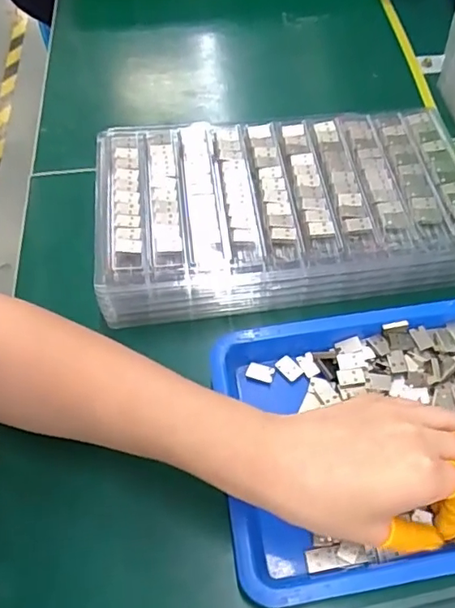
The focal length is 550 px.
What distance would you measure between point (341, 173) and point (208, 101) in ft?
0.671

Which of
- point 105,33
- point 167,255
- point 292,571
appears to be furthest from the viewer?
point 105,33

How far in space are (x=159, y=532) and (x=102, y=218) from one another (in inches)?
8.91

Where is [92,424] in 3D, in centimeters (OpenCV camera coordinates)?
(-7.7, 7.0, 32.0)

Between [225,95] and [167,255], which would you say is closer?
[167,255]

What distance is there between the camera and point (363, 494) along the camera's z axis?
263mm

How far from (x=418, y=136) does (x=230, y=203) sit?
0.573ft

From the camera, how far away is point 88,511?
1.135ft

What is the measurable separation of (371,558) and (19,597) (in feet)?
0.681

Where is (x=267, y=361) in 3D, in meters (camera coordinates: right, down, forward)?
(0.029, 0.041, 0.389)

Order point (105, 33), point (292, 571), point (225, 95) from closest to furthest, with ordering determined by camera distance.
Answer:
point (292, 571) < point (225, 95) < point (105, 33)

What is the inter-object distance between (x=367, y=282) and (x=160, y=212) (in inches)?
6.49

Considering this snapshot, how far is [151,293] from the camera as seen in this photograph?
395 millimetres

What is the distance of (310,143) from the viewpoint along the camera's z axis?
17.90 inches

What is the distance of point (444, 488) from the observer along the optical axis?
263 mm

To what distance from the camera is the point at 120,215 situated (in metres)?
0.417

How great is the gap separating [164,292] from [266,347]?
8.3 cm

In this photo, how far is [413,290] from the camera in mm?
424

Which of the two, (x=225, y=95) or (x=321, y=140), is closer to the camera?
(x=321, y=140)

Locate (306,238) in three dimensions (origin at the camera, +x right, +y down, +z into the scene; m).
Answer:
(0.060, -0.049, 0.405)

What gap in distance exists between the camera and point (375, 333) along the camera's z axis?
383 millimetres

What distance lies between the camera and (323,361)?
1.250 ft
